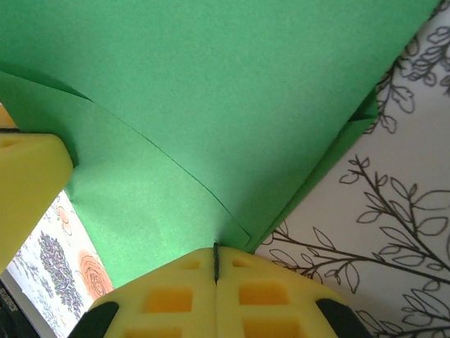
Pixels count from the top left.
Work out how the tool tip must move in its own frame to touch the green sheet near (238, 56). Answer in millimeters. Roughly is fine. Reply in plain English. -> 4mm right, 60mm up and 4mm back, gripper frame.
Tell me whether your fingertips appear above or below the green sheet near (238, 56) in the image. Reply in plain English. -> In the image, the fingertips are below the green sheet near (238, 56).
